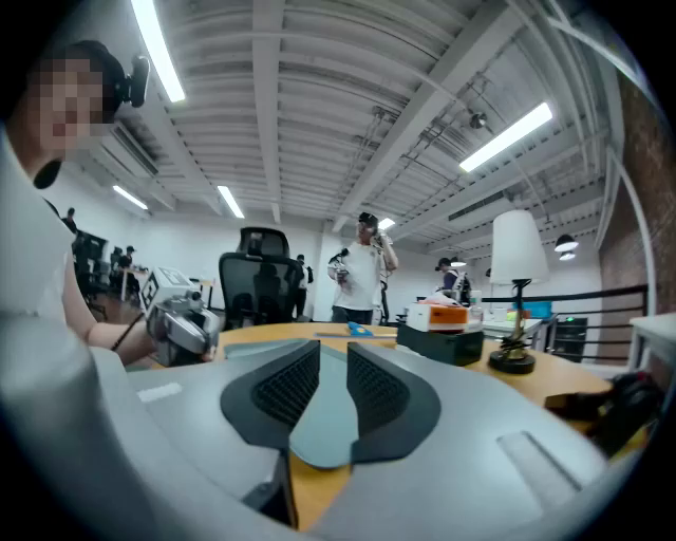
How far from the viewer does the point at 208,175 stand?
2440 millimetres

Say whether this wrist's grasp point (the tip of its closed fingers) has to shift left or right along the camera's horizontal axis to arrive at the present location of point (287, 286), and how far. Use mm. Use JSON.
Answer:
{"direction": "left", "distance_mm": 269}

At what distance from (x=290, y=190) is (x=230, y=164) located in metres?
1.298

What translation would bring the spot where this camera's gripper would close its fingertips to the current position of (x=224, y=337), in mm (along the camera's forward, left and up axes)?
(266, 305, -151)

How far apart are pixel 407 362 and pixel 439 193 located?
3.675 metres

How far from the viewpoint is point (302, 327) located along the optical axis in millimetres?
651

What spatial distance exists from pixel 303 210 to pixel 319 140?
2.204 m

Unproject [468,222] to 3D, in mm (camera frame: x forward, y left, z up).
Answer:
(3041, -3112, 999)

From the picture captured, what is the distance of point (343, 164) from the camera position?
2337 mm

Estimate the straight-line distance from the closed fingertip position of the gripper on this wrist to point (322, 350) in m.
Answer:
0.352

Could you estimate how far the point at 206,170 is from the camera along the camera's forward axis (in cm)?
228.5

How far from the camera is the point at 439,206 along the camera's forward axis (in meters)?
2.966

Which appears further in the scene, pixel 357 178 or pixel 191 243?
pixel 191 243

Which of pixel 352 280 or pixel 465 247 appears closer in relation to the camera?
pixel 352 280

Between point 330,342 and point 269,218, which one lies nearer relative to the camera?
point 330,342

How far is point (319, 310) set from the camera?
12.827 ft

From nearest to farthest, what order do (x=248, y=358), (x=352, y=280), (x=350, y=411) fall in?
(x=248, y=358), (x=350, y=411), (x=352, y=280)

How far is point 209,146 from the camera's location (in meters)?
1.752

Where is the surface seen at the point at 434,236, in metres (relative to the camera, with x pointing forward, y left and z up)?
(4.392, -3.029, 0.884)

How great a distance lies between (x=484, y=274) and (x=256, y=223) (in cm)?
682.3

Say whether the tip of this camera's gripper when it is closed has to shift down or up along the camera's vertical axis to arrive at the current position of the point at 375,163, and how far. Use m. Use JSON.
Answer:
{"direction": "up", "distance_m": 1.469}

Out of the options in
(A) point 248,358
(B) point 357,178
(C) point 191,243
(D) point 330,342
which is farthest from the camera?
(C) point 191,243

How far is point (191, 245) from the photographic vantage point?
3156 millimetres

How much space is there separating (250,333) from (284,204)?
382.4cm

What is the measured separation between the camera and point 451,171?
2.097 meters

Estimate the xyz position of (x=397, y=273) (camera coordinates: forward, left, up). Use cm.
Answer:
(447.2, -180.7, -23.7)

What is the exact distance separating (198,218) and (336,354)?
187.08 inches
